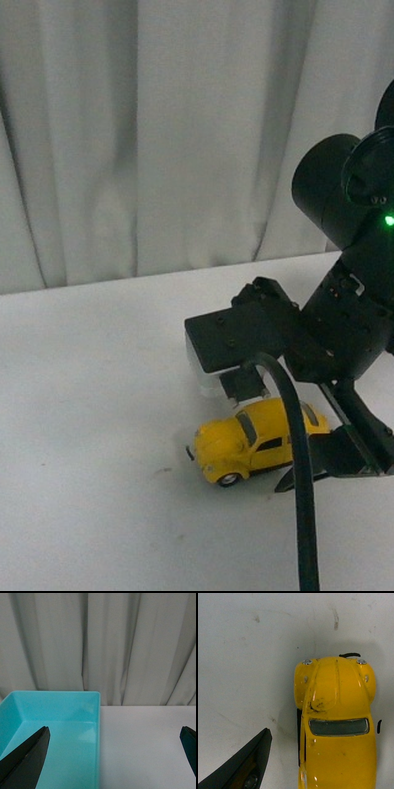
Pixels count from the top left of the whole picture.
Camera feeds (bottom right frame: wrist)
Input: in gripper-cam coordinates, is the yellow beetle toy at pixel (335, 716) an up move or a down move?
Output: Up.
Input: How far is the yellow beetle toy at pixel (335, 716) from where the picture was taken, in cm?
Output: 8.4 cm.
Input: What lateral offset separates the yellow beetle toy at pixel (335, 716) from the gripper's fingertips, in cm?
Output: Right 0.2 cm.
